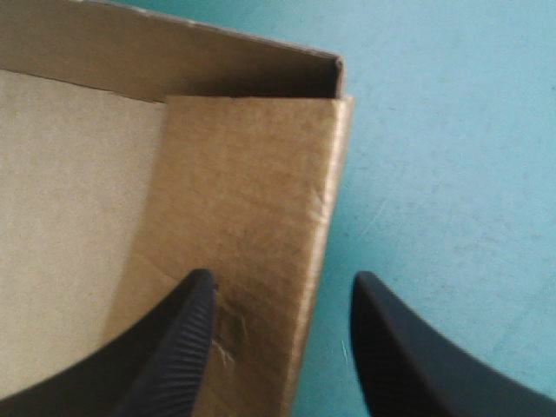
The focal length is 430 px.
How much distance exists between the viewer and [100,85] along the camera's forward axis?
204mm

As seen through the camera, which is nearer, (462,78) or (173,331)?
(173,331)

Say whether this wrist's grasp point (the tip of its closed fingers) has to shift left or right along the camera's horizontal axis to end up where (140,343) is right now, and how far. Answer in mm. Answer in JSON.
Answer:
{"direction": "left", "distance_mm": 27}

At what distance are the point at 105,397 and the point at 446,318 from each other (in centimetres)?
18.0

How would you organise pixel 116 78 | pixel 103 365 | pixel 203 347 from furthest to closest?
pixel 116 78 > pixel 203 347 > pixel 103 365

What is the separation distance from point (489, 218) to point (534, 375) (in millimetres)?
76

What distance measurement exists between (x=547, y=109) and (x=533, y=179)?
0.108 feet

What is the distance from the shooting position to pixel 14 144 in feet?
0.713

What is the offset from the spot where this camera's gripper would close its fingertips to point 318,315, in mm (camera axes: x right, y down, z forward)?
(19, 30, 87)

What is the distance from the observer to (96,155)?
8.44 inches

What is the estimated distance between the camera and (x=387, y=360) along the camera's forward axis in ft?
0.290

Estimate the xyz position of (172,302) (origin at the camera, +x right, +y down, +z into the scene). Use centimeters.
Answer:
(-2.3, 2.6, 9.7)

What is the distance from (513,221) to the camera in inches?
7.96

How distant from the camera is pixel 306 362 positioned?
210 mm

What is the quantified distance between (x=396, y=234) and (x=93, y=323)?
6.10 inches

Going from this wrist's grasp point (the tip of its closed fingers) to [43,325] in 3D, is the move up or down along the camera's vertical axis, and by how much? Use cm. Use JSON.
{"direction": "down", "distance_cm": 3.6}

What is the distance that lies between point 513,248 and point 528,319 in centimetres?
3.3

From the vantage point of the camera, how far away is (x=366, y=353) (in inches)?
4.08

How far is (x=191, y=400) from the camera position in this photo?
0.332 ft

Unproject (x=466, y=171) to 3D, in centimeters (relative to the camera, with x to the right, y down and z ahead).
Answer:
(9.0, -0.8, 20.4)

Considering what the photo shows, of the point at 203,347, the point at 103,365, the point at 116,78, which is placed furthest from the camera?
the point at 116,78

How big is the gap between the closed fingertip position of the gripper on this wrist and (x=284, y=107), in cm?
5.8

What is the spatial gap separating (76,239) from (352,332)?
155 millimetres

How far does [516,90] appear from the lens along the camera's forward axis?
0.203 m

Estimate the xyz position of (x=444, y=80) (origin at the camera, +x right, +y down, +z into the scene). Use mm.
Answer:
(80, -51, 206)

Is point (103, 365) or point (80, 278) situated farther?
point (80, 278)

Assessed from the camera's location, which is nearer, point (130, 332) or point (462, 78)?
point (130, 332)
